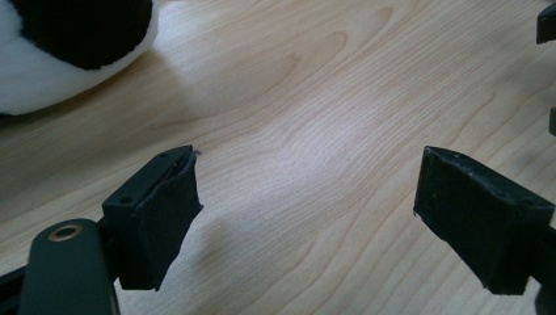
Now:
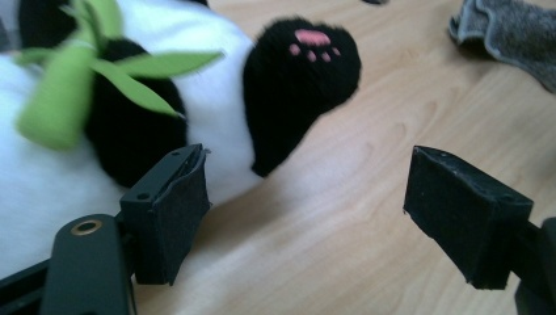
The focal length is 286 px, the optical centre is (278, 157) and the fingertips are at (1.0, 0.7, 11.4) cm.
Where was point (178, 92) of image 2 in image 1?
out of view
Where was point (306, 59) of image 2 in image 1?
out of view
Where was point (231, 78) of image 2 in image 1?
out of view
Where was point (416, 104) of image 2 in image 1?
[365, 10]
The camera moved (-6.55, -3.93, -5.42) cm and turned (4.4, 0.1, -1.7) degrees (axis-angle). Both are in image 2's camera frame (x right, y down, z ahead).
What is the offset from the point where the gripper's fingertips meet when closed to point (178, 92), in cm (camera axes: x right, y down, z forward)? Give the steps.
Same point in image 1: out of view, so can't triangulate
Depth by eye ≈ 12.1 cm
Right of the camera = (x − centre x) × depth / focal length = (178 − 278) × 12.1 / 286 = -4.2 cm
Down from the camera = (y − centre y) × depth / focal length = (92 − 157) × 12.1 / 286 = -2.8 cm
Offset = (right, down, depth) − fingertips = (-4.2, -2.8, 12.1) − (1.0, 0.7, 11.4) = (-5.2, -3.5, 0.7) cm
Between the fingers? no
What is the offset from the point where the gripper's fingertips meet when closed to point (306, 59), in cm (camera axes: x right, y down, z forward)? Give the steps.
Same point in image 1: out of view, so can't triangulate
Depth by eye ≈ 12.1 cm
Right of the camera = (x − centre x) × depth / focal length = (306 − 278) × 12.1 / 286 = 1.2 cm
Down from the camera = (y − centre y) × depth / focal length = (59 − 157) × 12.1 / 286 = -4.1 cm
Offset = (right, down, depth) − fingertips = (1.2, -4.1, 12.1) − (1.0, 0.7, 11.4) = (0.2, -4.8, 0.7) cm
Between the fingers? no
